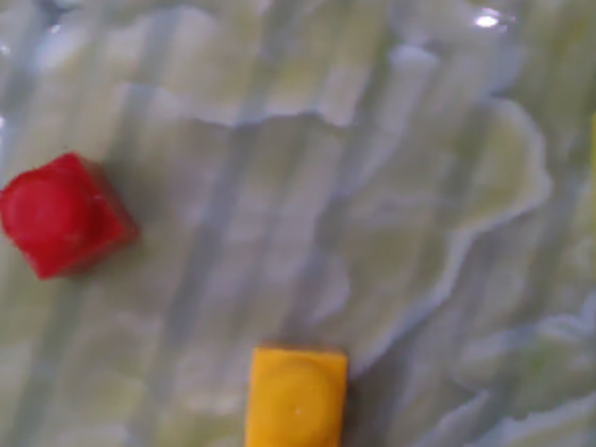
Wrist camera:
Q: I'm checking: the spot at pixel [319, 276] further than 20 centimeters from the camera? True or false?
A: true
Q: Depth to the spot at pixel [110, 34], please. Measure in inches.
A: 13.5 inches
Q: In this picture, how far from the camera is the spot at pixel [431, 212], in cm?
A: 34.3 centimeters
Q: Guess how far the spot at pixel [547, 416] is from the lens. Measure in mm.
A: 340 millimeters
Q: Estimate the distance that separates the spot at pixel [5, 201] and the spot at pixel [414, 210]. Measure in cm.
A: 14.3 centimeters
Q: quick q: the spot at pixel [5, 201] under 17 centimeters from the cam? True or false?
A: false
